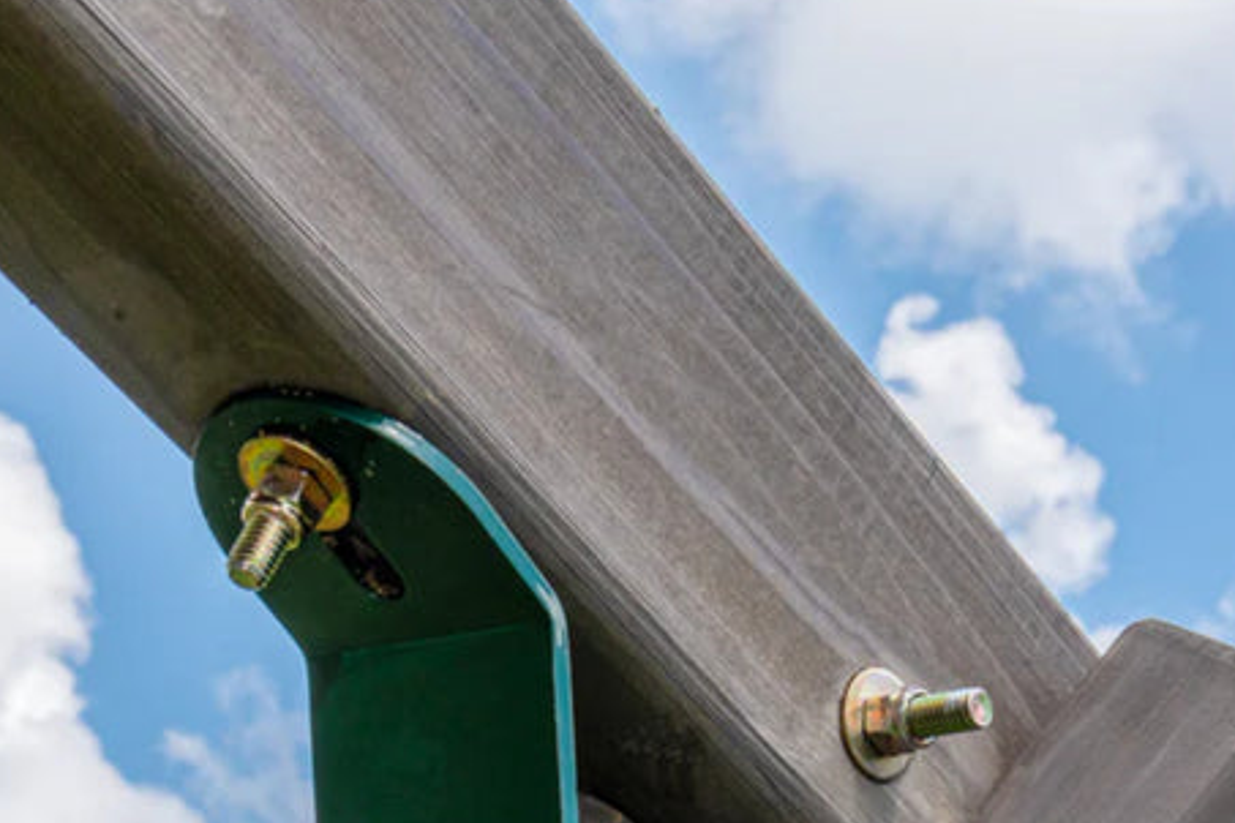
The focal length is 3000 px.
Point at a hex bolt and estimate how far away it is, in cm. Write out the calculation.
Pixel: (282, 505)
Opposite edges: (246, 587), (309, 448)
Apparent span = √((309 − 246)² + (587 − 448)²) = 153 px
Real span ≈ 3.0 cm
Depth = focal length × real span ÷ apparent span = 3000 × 3.0 ÷ 153 = 58.8 cm
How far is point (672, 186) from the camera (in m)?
0.66
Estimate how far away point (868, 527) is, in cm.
69.2
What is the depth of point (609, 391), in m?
0.63
